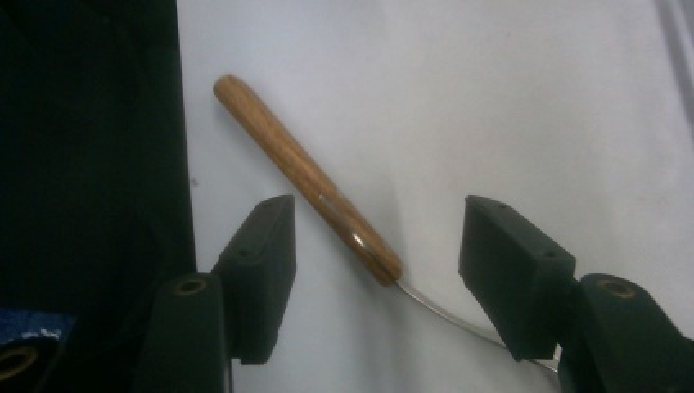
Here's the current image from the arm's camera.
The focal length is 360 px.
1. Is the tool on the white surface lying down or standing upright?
It is lying down on the surface.
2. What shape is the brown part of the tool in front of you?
Long, rounded rod
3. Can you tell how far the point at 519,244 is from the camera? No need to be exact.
approximately 7 centimeters
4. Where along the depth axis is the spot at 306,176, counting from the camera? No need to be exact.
approximately 13 centimeters
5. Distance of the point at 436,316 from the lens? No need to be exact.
approximately 14 centimeters
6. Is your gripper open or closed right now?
It is open.
